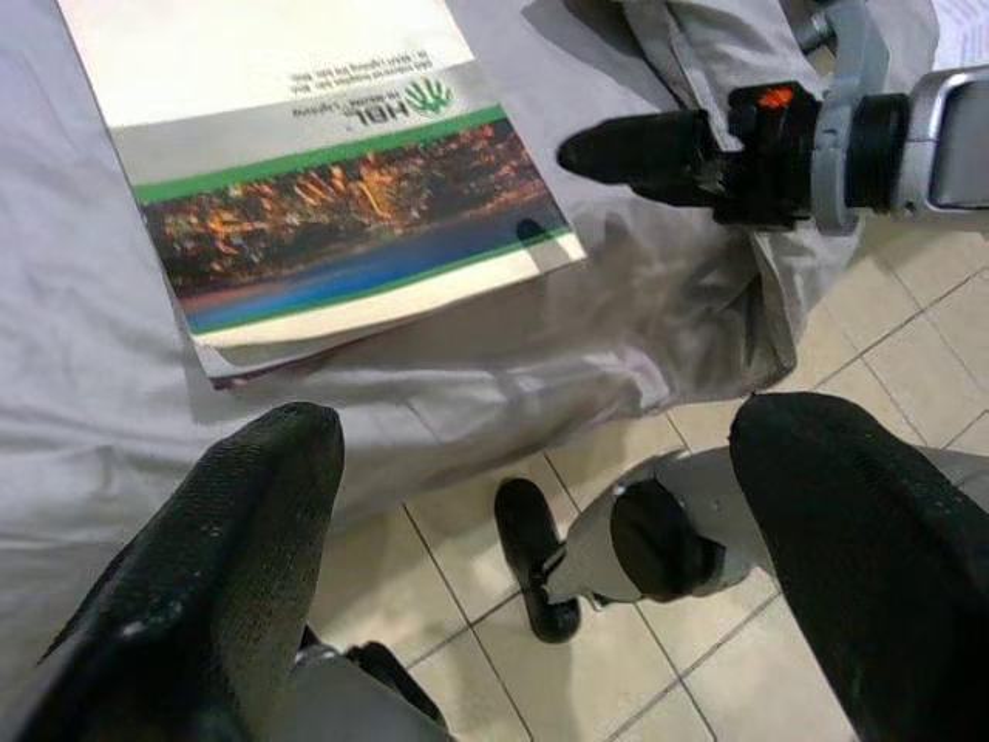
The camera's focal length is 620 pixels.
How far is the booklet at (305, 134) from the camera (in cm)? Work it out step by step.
Actual size: about 19.2 cm
Edges: (137, 200), (478, 68)
Size in the image = sqrt((478 - 137)^2 + (200 - 68)^2) = 366 px
Distance from the camera = focal length * actual size / size in the image = 620 * 19.2 / 366 = 32.5 cm
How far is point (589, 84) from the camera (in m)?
0.370
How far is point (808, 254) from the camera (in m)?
0.411
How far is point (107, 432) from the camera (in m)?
0.257
